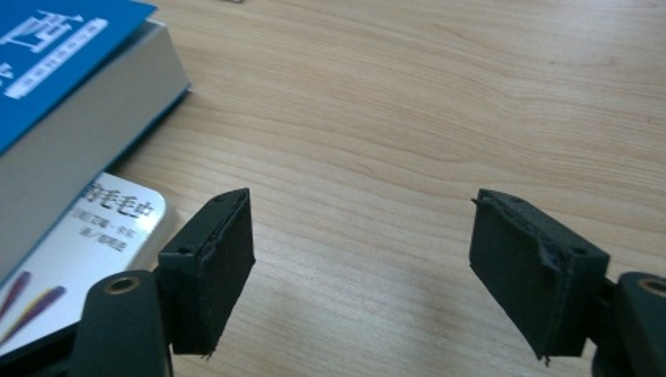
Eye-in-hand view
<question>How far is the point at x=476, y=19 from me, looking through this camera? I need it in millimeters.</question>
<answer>The depth is 203 mm.</answer>
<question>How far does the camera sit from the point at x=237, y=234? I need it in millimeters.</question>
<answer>Approximately 84 mm.</answer>
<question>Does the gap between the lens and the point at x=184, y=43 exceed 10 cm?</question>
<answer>Yes.</answer>
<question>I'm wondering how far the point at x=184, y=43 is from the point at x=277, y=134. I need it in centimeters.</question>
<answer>I'd say 9.4 cm.</answer>
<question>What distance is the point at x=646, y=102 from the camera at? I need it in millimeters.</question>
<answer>Somewhere near 164 mm.</answer>
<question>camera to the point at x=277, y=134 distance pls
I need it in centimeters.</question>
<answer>The point at x=277, y=134 sits about 16.2 cm away.</answer>
